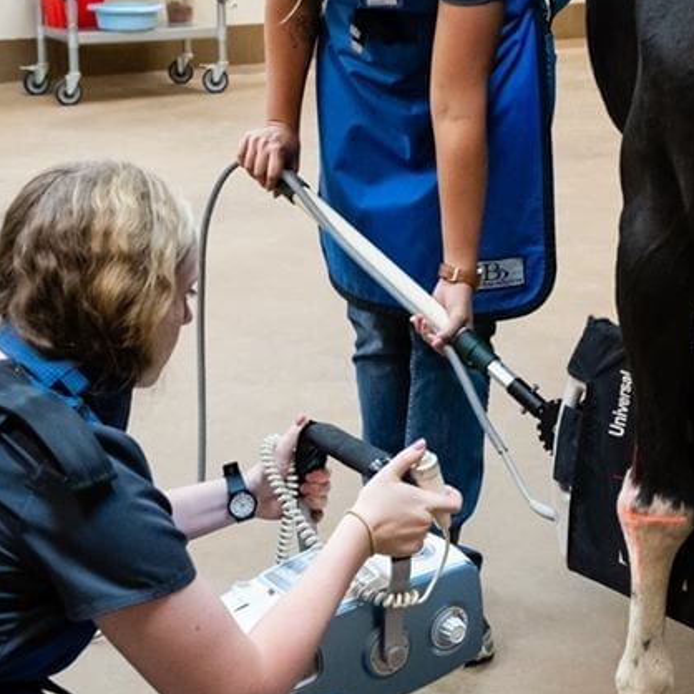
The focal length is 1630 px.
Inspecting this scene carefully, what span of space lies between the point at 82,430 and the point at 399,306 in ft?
3.50

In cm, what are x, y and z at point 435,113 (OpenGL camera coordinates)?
(12, 30, -210)

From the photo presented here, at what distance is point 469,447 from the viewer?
7.95 feet

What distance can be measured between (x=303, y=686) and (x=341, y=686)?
6cm

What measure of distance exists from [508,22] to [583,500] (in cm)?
66

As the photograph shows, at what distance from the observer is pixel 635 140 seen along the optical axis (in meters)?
1.97

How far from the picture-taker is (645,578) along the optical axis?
6.83 feet

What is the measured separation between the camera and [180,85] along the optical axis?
304 inches

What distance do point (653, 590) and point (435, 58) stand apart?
724 mm

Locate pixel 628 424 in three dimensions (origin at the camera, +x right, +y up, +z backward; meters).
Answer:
(0.36, -0.10, -2.12)

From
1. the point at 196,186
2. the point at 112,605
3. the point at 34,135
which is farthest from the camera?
the point at 34,135

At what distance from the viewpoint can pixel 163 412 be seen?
3367mm

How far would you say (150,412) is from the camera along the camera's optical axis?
335 centimetres

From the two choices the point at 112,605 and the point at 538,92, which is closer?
the point at 112,605

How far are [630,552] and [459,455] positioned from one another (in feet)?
1.22

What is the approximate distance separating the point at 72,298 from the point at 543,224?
1076 millimetres

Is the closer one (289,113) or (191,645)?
(191,645)

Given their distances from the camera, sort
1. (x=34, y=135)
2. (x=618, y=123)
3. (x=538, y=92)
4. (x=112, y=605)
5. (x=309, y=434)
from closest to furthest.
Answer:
(x=112, y=605) → (x=309, y=434) → (x=538, y=92) → (x=618, y=123) → (x=34, y=135)

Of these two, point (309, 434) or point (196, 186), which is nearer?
point (309, 434)

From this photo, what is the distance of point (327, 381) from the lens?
3531 millimetres

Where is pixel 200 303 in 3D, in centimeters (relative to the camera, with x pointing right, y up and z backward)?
(-19, 6, -211)

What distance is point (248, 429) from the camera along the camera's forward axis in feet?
10.7

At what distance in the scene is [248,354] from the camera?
3699 millimetres
